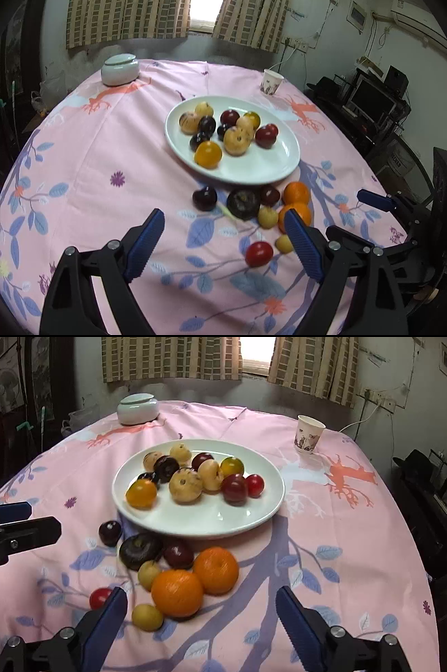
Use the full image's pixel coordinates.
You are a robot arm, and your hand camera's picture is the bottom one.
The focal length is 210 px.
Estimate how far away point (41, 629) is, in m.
0.15
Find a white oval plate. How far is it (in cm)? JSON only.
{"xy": [223, 518], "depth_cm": 27.3}
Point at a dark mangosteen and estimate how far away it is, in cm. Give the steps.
Location: (141, 551)
Edges: (120, 560), (162, 539)
Span in pixels = √((162 − 120)² + (560 − 539)²) = 47 px
Real span ≈ 5.1 cm
Distance = focal length × real span / span in pixels = 210 × 5.1 / 47 = 22.8 cm
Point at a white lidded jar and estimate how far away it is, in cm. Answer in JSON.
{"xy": [138, 409], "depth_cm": 52.7}
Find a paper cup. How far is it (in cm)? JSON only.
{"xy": [308, 439], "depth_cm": 41.6}
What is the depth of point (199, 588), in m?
0.17
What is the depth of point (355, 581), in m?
0.20
